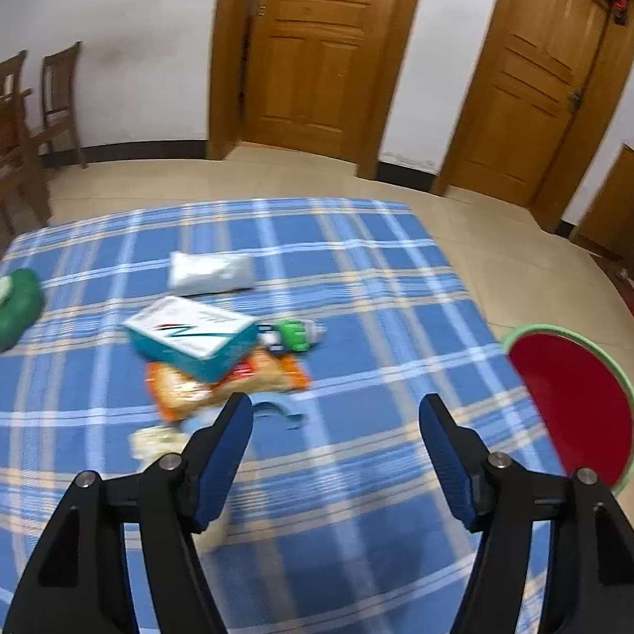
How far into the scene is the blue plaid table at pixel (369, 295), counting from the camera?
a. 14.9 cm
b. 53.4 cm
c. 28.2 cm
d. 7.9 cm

c

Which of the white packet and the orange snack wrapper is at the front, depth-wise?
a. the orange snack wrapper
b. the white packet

a

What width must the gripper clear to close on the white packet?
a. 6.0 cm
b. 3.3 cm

b

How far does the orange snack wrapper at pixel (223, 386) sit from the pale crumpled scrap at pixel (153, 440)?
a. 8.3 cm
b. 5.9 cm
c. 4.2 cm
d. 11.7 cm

b

